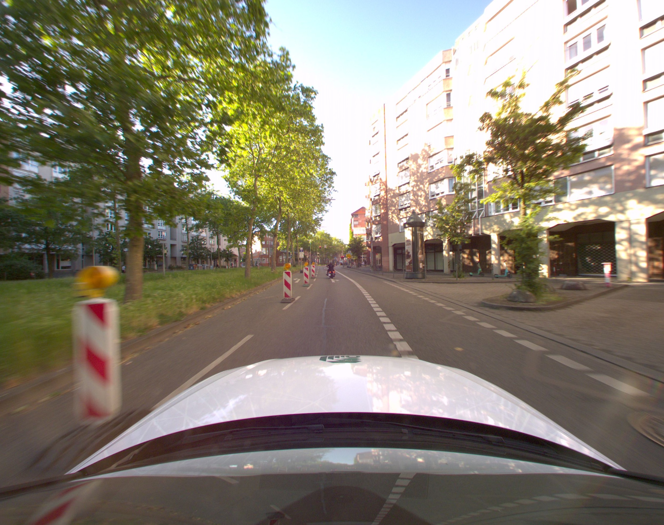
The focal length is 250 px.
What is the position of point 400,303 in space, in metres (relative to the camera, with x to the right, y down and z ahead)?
(2.34, 1.53, 9.16)

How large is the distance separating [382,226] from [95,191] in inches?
1147

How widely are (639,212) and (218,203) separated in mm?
19897

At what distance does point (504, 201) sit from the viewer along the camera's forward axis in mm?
9592

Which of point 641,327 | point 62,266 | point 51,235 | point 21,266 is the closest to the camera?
point 641,327

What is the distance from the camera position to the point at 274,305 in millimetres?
8851

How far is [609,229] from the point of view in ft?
50.4

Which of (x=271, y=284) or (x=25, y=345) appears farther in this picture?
(x=271, y=284)

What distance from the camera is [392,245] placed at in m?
30.4

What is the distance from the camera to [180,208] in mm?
6753

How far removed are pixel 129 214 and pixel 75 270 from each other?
49.6m

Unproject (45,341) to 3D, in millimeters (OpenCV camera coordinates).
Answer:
(-4035, 1102, 3447)

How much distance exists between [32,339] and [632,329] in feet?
34.4

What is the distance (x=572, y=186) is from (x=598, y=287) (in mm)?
8070

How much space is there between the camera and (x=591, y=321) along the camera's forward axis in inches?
231

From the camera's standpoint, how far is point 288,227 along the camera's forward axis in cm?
4716

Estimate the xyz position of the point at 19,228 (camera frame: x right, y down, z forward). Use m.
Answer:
(-28.18, -2.86, 22.04)

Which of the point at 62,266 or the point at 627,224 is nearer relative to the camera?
the point at 627,224

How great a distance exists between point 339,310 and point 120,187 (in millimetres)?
6075

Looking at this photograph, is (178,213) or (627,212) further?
(627,212)

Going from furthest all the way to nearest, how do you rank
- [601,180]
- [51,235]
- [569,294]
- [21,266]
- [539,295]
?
[21,266] > [51,235] > [601,180] > [569,294] > [539,295]

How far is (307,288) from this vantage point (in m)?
14.8

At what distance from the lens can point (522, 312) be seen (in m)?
7.17
